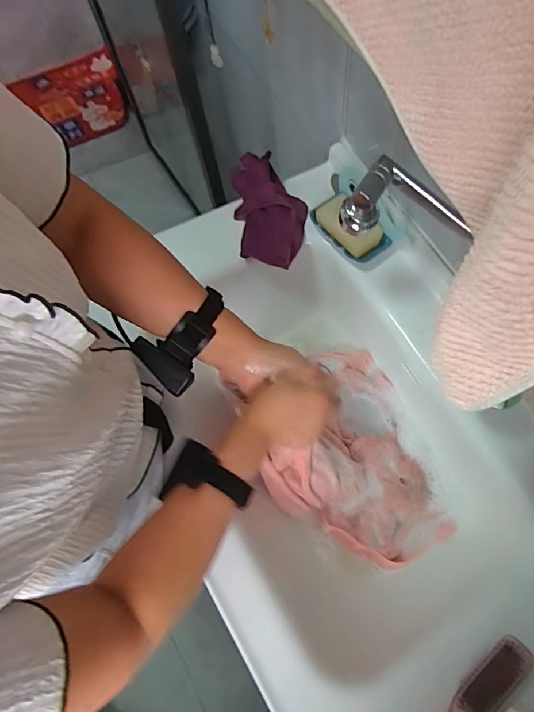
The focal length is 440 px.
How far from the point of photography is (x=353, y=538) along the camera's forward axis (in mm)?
623

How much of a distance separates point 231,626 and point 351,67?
2.348 ft

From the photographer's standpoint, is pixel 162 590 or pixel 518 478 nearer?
pixel 162 590

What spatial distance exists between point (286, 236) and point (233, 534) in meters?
0.436

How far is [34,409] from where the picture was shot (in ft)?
0.967

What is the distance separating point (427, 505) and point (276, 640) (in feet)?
0.963

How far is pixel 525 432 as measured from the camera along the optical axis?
54.4cm

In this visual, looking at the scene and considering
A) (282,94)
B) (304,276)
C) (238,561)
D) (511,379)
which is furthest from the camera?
(282,94)

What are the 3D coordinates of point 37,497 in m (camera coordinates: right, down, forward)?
(-0.125, 0.086, 0.275)

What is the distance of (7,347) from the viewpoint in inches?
10.84

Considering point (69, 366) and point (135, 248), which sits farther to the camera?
point (135, 248)

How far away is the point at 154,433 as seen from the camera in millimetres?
516

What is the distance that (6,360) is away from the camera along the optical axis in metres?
0.276

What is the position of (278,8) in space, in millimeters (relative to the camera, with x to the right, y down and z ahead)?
(33, -496, 705)

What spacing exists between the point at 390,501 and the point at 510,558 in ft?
0.612

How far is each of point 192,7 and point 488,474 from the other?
3.401 ft

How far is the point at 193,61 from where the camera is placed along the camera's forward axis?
1.067 metres

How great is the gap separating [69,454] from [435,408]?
0.500 meters

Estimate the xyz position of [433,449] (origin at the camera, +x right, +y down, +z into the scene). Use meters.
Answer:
(0.265, 0.152, 0.635)

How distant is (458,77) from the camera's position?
281 millimetres

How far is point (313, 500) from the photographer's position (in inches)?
24.35

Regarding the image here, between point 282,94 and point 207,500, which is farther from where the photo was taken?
point 282,94

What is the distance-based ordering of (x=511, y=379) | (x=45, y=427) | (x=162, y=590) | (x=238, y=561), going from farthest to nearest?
(x=238, y=561)
(x=162, y=590)
(x=45, y=427)
(x=511, y=379)
